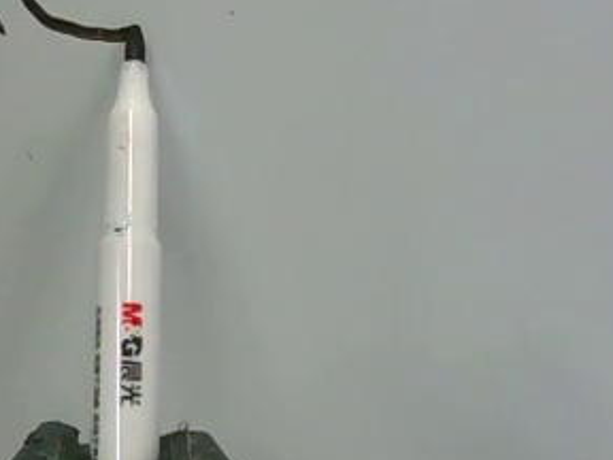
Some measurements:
Operator: Say how far the surface at x=552, y=15 is from the surface at x=337, y=418.
Robot: 0.080 metres.
Operator: Say the depth of the surface at x=58, y=363.
Robot: 0.173 metres.
Operator: How far away from the viewer does the surface at x=50, y=199 sit?
Robot: 0.159 metres.
Operator: Which is nearest the camera out of the surface at x=339, y=320 and the surface at x=552, y=15?
Robot: The surface at x=552, y=15.
Operator: Is the surface at x=590, y=13 or is the surface at x=337, y=412 the farther one from the camera?
Robot: The surface at x=337, y=412.
Operator: Please report the distance between the lens and the surface at x=337, y=418.
Robot: 0.180 metres.
Operator: The surface at x=337, y=412 is how far from the surface at x=58, y=363?
Robot: 0.055 metres.
Operator: How long would a straight line from the surface at x=590, y=13 to the surface at x=50, y=199 be?
Robot: 0.090 metres.
